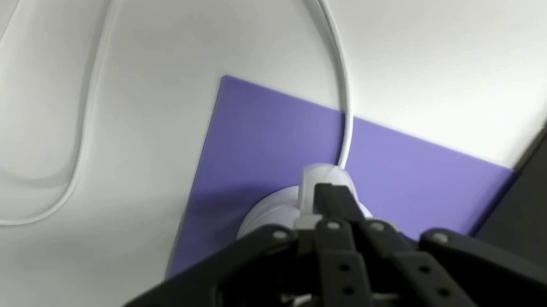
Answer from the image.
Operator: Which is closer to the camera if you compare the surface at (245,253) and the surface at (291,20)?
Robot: The surface at (245,253).
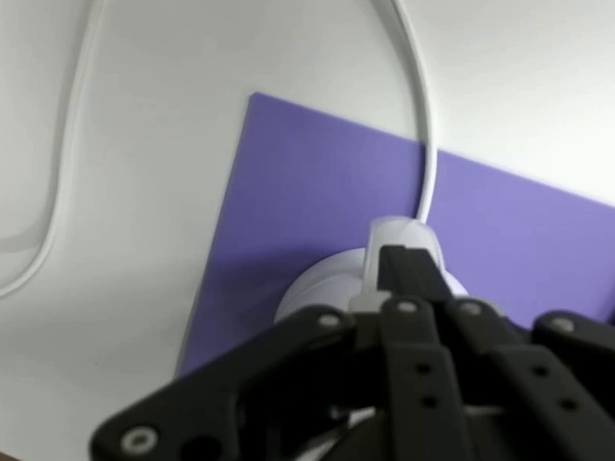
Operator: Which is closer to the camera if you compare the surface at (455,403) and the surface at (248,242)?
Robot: The surface at (455,403).
